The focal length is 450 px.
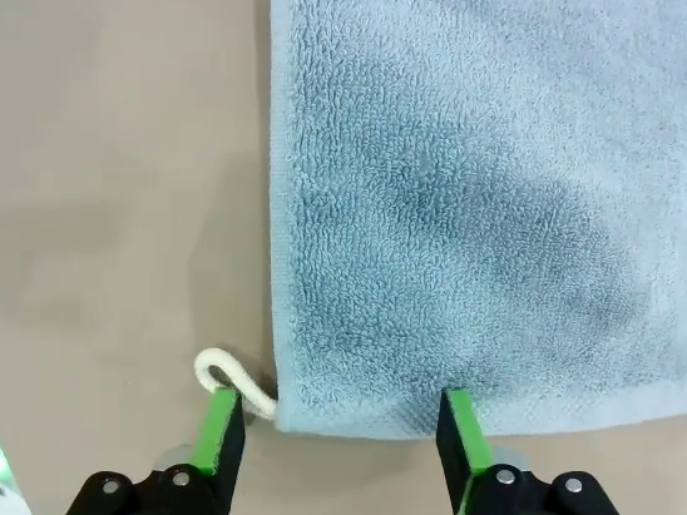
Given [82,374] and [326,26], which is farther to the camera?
[82,374]

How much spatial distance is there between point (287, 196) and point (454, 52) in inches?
2.50

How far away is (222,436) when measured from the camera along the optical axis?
0.11 metres

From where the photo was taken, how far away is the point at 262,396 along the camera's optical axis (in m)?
0.14

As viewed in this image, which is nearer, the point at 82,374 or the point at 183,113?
the point at 183,113

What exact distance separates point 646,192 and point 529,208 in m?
0.05

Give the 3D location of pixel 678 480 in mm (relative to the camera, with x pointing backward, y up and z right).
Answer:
(-167, -112, 174)

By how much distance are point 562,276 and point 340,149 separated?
0.265ft

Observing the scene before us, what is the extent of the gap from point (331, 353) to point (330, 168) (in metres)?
0.06

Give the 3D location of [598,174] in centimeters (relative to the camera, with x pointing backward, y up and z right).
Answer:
(-12.7, 2.7, 8.1)

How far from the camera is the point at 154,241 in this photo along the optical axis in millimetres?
131

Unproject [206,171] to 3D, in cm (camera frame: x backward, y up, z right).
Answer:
(-12.6, 2.5, -4.0)

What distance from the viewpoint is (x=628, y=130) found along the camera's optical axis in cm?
12.4

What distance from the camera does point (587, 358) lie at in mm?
144

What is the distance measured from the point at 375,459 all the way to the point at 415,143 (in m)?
0.11

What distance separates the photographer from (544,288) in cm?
13.7

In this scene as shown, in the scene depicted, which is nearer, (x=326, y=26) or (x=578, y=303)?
(x=326, y=26)

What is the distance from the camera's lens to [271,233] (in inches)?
5.13

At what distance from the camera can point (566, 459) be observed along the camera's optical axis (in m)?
0.16

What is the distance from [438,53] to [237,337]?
105 mm

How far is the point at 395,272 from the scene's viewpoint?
0.440 ft
